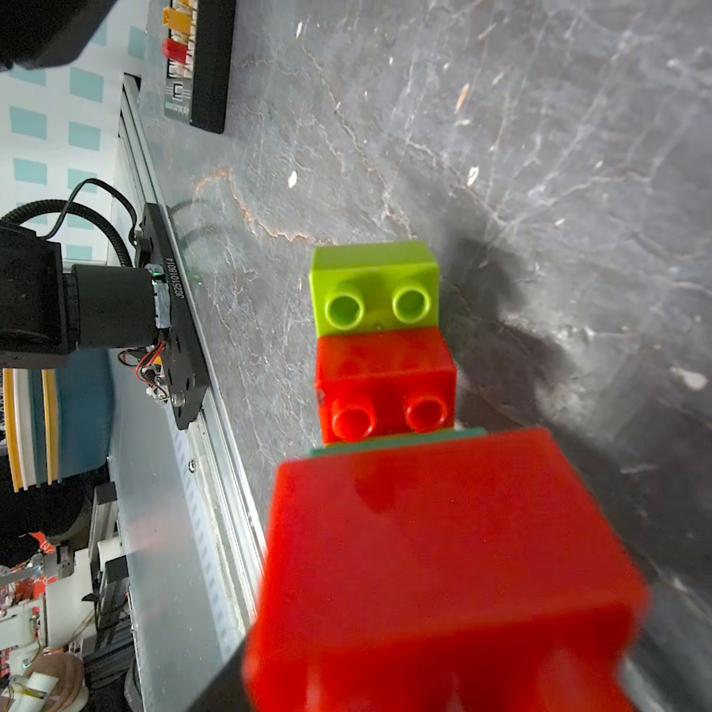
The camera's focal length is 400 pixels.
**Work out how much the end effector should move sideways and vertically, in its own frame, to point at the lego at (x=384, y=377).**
Move the gripper 0.006 m left and 0.042 m up.

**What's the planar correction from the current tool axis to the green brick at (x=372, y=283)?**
You'd move 0.010 m left and 0.057 m up.

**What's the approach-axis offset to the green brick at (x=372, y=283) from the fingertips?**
That'd be 0.032 m.

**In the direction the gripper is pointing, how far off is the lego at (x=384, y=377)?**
0.015 m forward.

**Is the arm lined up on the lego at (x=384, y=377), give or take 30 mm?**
No.

